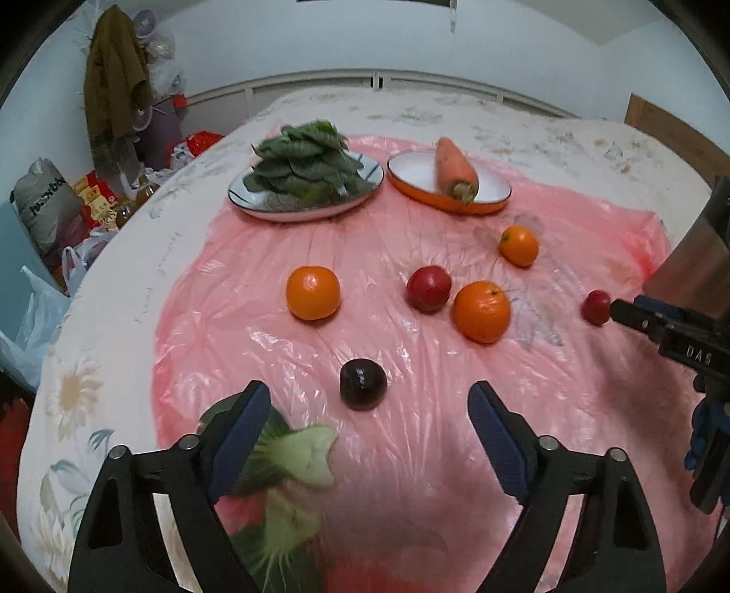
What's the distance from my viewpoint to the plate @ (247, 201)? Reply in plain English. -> Estimated at 0.270 meters.
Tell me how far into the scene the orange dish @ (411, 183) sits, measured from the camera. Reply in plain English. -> The orange dish @ (411, 183) sits about 0.304 meters away.
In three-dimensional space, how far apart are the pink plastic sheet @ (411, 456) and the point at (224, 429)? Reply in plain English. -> About 0.101 meters, straight-line.
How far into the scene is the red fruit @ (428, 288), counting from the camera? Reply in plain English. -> About 0.189 meters from the camera.
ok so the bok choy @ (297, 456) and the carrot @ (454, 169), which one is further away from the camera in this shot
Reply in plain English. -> The carrot is further away.
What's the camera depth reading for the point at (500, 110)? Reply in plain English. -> Close to 0.843 meters.
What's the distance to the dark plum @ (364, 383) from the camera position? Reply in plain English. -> Its depth is about 0.147 meters.
